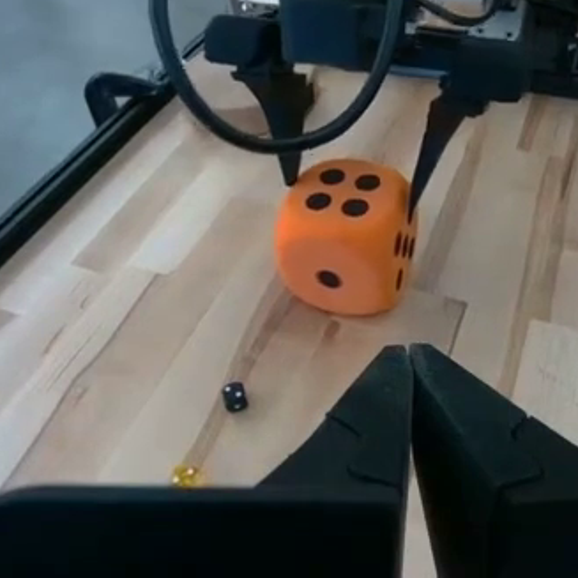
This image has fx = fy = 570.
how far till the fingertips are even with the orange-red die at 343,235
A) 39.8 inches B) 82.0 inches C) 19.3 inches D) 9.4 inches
D
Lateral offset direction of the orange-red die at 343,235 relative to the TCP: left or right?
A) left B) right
A
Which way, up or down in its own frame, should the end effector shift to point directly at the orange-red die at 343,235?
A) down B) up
A
